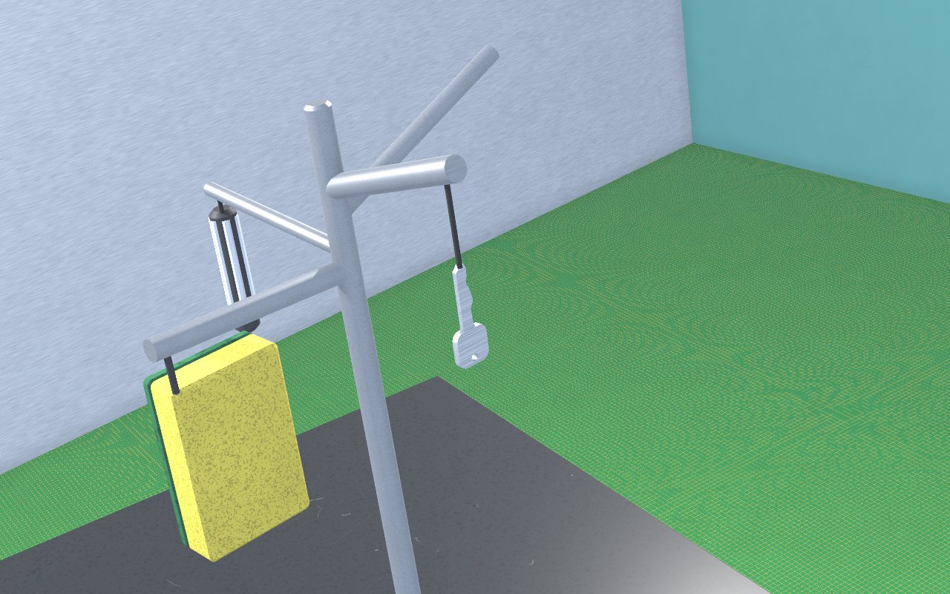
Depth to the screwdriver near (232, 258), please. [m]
0.92 m
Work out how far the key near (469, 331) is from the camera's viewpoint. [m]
0.78 m
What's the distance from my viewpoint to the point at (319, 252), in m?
3.56 m
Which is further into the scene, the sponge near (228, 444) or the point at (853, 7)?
the point at (853, 7)
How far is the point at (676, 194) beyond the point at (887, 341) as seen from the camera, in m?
0.82 m
